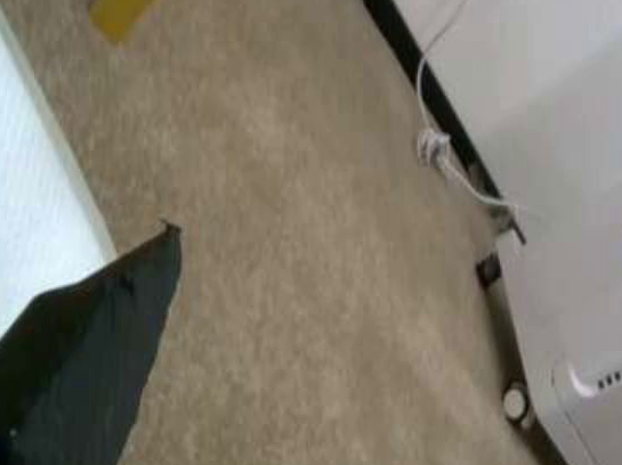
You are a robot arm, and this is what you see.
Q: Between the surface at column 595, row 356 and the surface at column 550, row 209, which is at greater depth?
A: The surface at column 550, row 209
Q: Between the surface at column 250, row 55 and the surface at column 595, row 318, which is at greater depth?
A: The surface at column 595, row 318
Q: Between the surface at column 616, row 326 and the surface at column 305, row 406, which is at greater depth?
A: The surface at column 616, row 326
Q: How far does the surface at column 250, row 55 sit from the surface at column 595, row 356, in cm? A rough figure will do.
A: Approx. 67 cm
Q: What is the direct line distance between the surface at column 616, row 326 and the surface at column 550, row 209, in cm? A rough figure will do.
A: Approx. 61 cm
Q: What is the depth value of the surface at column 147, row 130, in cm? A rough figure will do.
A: Approx. 43 cm
